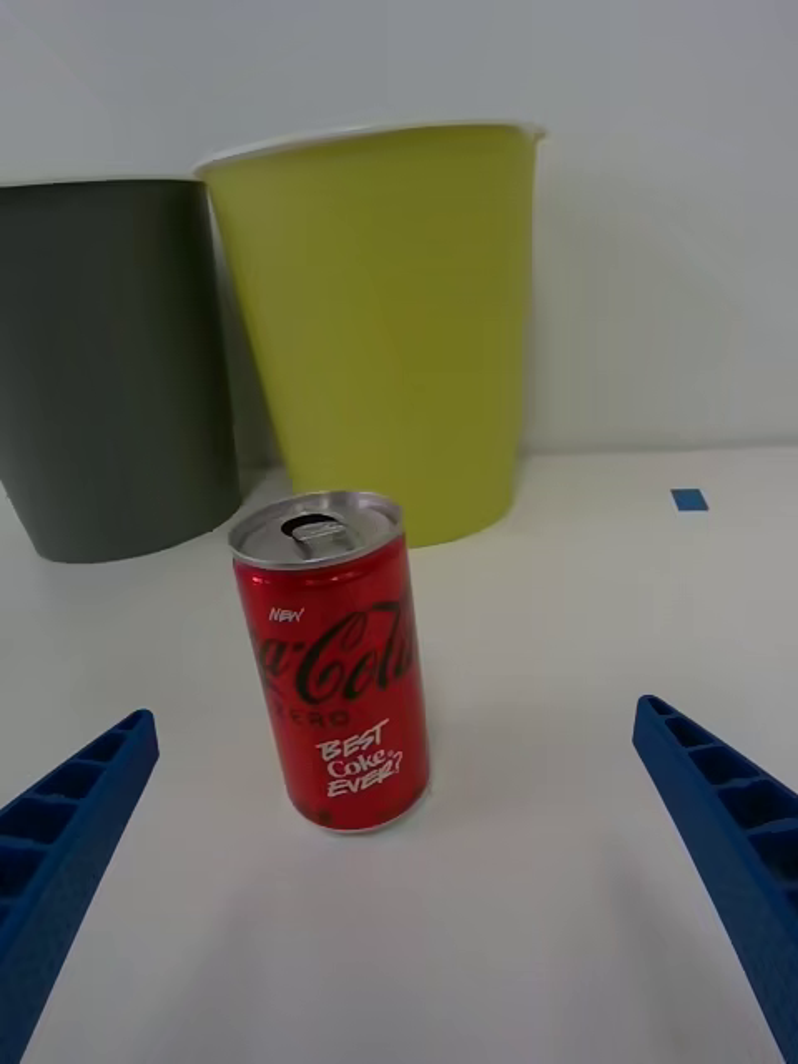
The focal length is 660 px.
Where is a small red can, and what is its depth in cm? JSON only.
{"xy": [333, 657], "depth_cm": 18.2}
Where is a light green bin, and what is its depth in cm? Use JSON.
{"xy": [389, 315], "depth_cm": 34.3}
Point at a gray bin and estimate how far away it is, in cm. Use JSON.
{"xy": [110, 366], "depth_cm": 39.0}
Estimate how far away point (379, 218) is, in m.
0.318
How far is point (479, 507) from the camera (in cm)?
41.8
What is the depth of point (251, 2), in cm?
44.8
